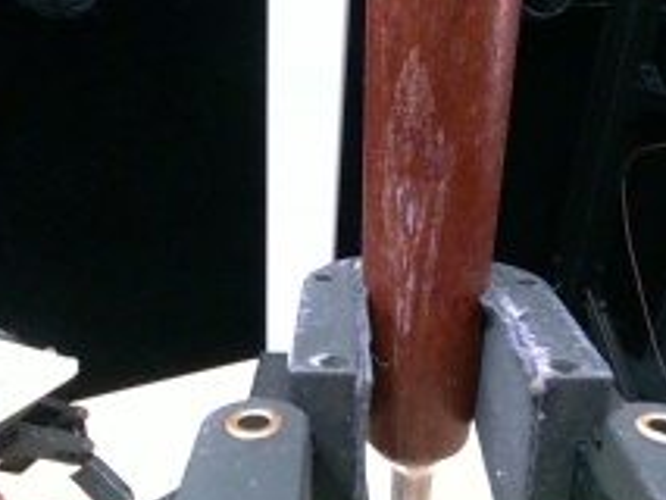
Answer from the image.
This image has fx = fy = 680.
the depth at point (104, 414)?
54.5 cm
distance point (104, 414) and point (167, 476)
9.2 cm
From the camera's viewpoint, is point (645, 382) closer in than point (476, 479)? (yes/no)
No
Looking at this photo, is point (98, 154) or point (586, 98) farther from where the picture was taken?
Point (586, 98)
distance point (645, 382) and point (536, 304)
155.4 cm
